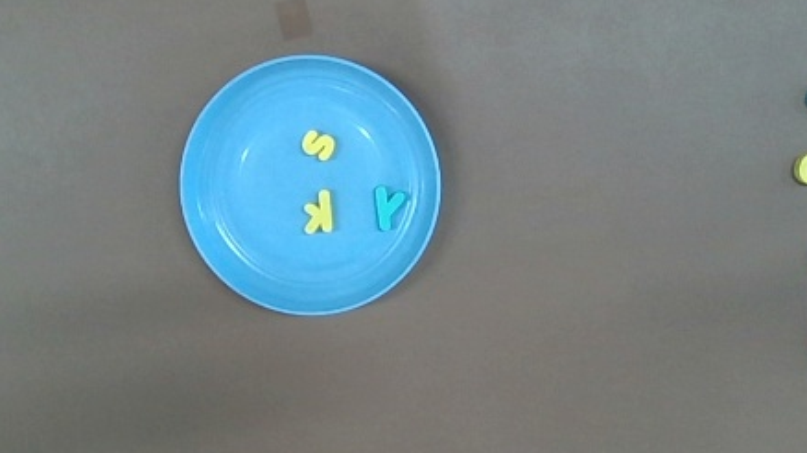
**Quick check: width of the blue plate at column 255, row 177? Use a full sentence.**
Side to side, the width of the blue plate at column 255, row 177 is about 19.7 cm.

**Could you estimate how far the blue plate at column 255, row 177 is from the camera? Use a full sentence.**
The blue plate at column 255, row 177 sits 55.9 cm from the camera.

